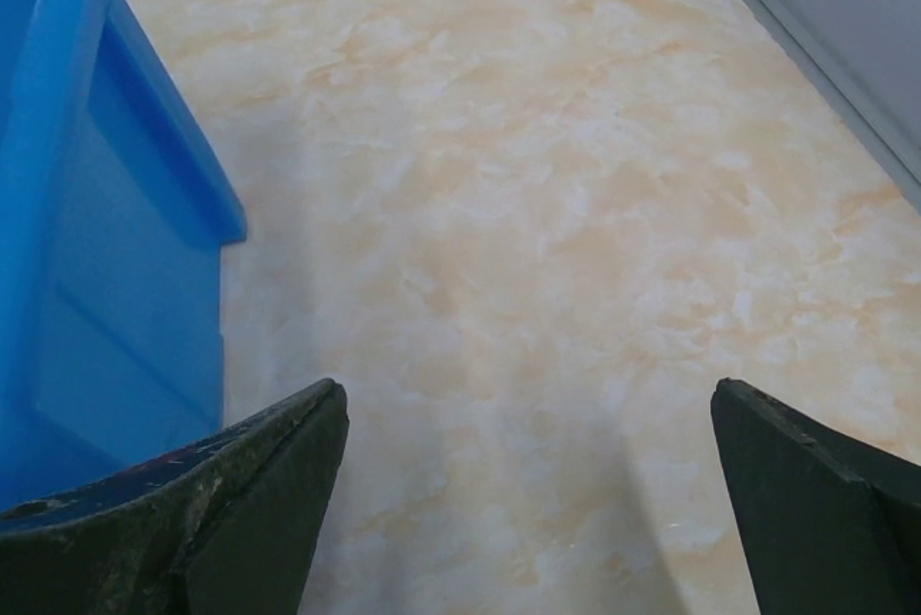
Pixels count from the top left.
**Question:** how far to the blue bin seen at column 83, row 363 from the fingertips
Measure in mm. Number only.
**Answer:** 99

